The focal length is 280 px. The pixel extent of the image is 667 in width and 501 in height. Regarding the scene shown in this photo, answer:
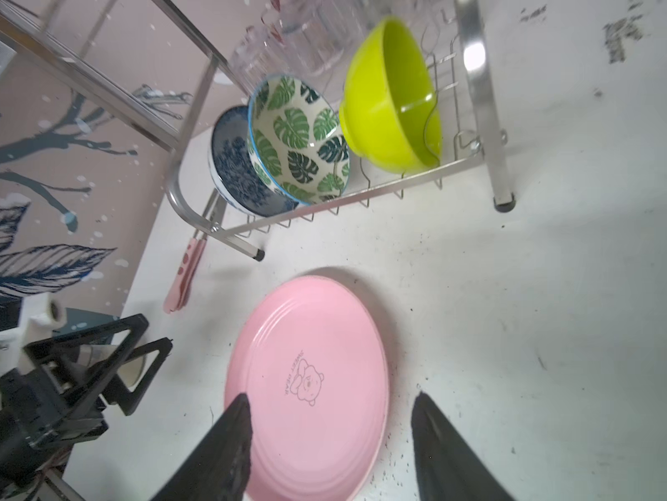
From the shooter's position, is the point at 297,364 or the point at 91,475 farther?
the point at 91,475

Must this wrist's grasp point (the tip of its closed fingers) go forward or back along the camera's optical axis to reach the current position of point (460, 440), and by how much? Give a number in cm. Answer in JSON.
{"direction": "back", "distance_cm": 2.1}

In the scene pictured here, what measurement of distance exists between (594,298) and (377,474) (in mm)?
203

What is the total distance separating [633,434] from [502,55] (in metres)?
0.328

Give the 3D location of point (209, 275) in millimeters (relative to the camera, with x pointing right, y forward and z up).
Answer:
(-205, 466, -38)

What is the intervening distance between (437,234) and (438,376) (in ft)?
0.393

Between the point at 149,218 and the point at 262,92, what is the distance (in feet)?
2.093

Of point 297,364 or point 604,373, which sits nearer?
point 604,373

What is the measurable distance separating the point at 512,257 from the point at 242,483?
234 mm

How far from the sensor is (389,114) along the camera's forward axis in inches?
7.20

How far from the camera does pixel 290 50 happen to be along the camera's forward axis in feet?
1.039

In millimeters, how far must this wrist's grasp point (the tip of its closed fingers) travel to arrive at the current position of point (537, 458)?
177

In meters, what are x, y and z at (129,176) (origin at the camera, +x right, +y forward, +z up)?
(-0.513, 0.701, 0.173)

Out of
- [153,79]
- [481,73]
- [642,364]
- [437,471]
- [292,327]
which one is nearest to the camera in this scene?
[437,471]

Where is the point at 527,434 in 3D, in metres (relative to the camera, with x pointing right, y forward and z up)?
(0.130, 0.189, -0.115)

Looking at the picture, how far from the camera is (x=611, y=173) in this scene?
214 mm

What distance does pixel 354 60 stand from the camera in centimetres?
20.4

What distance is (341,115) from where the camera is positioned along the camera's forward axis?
0.756ft

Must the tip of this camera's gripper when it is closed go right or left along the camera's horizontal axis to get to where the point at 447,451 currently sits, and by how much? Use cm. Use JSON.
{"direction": "right", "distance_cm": 2.9}

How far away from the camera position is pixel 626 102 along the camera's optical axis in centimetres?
22.4

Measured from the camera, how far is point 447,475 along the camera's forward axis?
0.223ft

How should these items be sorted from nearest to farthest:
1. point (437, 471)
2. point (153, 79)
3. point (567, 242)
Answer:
point (437, 471), point (567, 242), point (153, 79)

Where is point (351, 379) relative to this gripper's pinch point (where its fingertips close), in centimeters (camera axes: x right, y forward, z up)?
(1.8, 17.4, -6.5)

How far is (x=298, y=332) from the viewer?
0.323 m

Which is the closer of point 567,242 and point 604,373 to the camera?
point 604,373

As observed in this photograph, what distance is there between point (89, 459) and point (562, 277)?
0.707 metres

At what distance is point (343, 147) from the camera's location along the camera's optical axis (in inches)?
12.30
